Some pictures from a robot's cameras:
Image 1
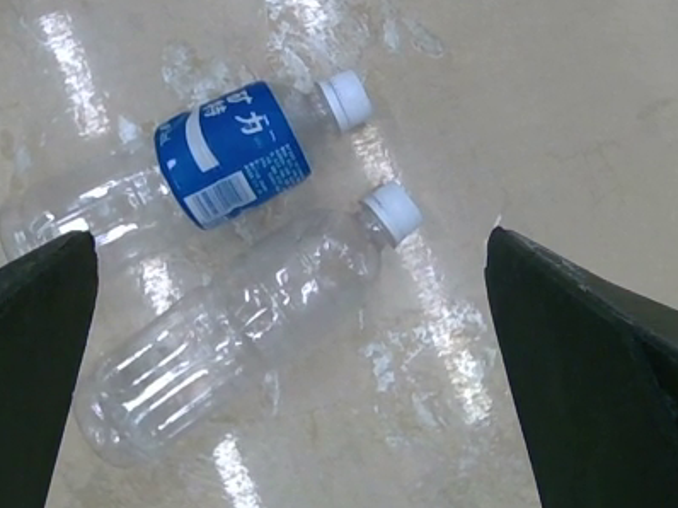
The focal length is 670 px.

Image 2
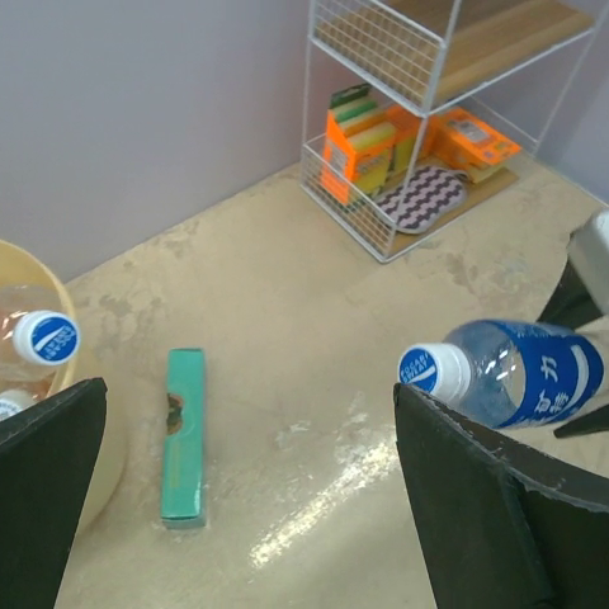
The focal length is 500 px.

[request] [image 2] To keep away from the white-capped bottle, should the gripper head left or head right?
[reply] Left
